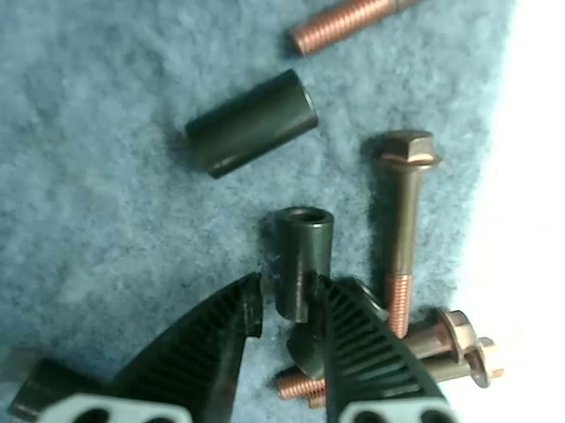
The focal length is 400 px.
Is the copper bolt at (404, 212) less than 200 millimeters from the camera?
yes
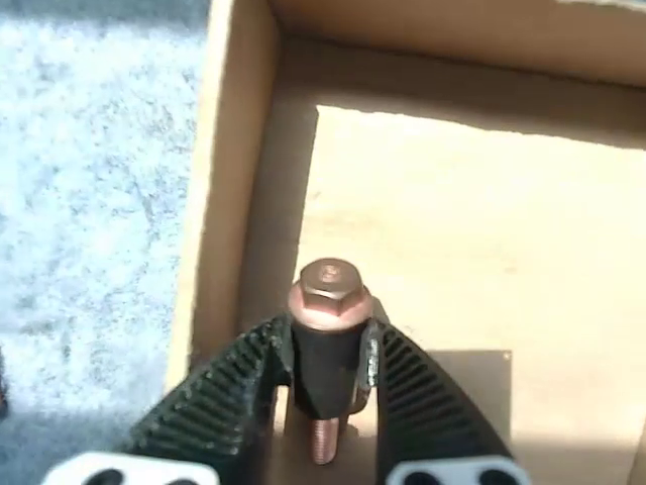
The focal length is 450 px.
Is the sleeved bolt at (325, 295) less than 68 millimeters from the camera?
no
